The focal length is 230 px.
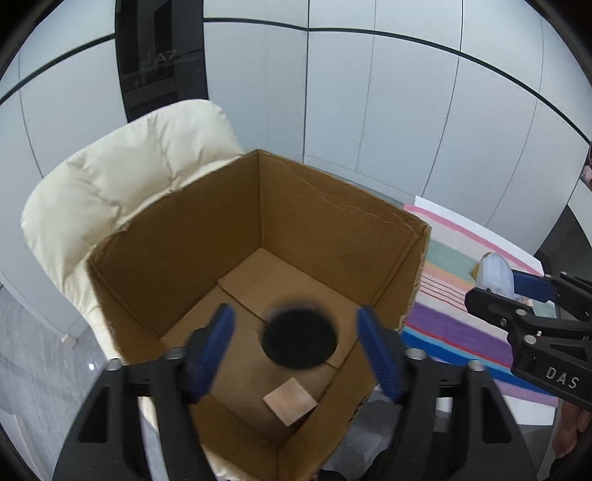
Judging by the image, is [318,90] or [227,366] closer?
[227,366]

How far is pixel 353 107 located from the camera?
1.141 m

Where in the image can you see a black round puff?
(299,336)

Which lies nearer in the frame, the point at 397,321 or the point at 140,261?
the point at 397,321

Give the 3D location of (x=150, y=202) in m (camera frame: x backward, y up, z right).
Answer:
(-0.396, 0.099, -0.298)

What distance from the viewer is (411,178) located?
120.4 cm

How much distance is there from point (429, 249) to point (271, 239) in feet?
1.138

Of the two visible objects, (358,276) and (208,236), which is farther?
(358,276)

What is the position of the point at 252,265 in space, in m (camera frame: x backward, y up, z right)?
(-0.443, -0.030, -0.083)

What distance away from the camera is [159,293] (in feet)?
0.935

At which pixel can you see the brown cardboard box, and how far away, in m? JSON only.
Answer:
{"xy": [333, 207], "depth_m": 0.312}

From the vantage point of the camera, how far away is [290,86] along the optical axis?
1.111m

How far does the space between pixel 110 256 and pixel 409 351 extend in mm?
278

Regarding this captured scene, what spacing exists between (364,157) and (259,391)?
1404 mm

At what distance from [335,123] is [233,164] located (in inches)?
49.54

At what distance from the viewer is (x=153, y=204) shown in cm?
22.3

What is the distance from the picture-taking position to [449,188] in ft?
3.518

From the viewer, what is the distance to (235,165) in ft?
0.994

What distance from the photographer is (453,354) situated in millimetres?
280

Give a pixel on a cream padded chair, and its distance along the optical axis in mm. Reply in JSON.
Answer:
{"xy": [130, 178], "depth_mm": 337}
